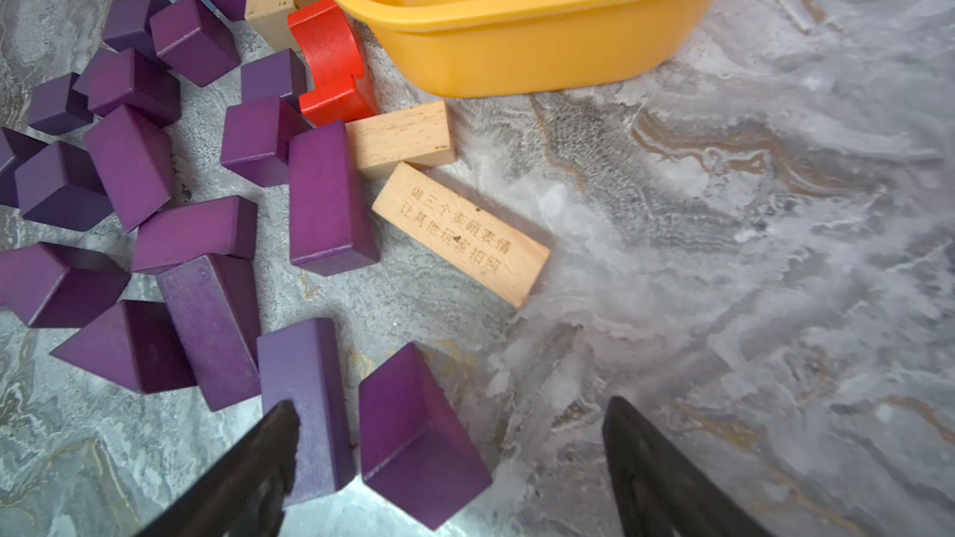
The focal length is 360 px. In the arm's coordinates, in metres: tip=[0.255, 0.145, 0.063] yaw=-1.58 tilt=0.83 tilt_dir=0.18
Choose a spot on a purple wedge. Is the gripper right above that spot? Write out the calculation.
Purple wedge: pixel (420, 433)
Where the gripper would land: (473, 398)
Error right in the picture ≈ -0.014 m
Error up in the picture ≈ -0.008 m
Picture right, in the arm's axes = (cos(yaw), sin(yaw)) = (cos(-1.58), sin(-1.58)) = (-0.009, -1.000)
Picture up, in the arm's axes = (-sin(yaw), cos(yaw)) = (1.000, -0.009)
Move = error right × picture right + error up × picture up = -0.014 × (-0.009, -1.000) + (-0.008) × (1.000, -0.009) = (-0.008, 0.014) m
New position = tip + move = (0.255, 0.145) + (-0.008, 0.014) = (0.247, 0.159) m
Distance to move = √((-0.008)² + 0.014²) = 0.016 m
Lined up (within 0.02 m)? 0.016 < 0.02, so yes
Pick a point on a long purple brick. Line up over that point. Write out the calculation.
Long purple brick: pixel (304, 388)
Where the gripper would land: (473, 398)
Error right in the picture ≈ -0.067 m
Error up in the picture ≈ 0.002 m
Picture right, in the arm's axes = (cos(yaw), sin(yaw)) = (cos(-1.58), sin(-1.58)) = (-0.009, -1.000)
Picture up, in the arm's axes = (-sin(yaw), cos(yaw)) = (1.000, -0.009)
Move = error right × picture right + error up × picture up = -0.067 × (-0.009, -1.000) + 0.002 × (1.000, -0.009) = (0.003, 0.067) m
New position = tip + move = (0.255, 0.145) + (0.003, 0.067) = (0.258, 0.212) m
Distance to move = √(0.003² + 0.067²) = 0.067 m
Lined up to begin with (within 0.02 m)? 0.067 ≥ 0.02, so no
